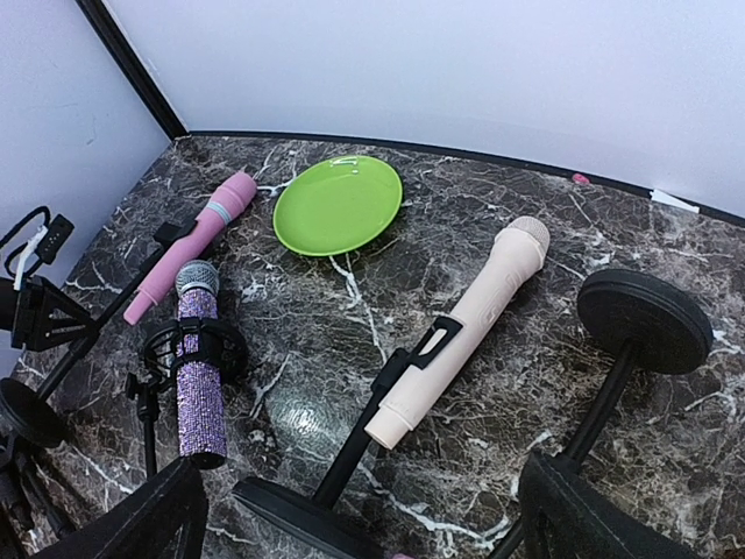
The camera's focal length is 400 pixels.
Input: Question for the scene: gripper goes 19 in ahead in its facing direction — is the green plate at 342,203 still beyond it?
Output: No.
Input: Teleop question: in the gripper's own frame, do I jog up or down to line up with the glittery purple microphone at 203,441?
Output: The gripper should go down.
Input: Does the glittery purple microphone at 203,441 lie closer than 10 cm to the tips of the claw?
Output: No.
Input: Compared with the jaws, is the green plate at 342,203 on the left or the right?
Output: Going by the photo, left.
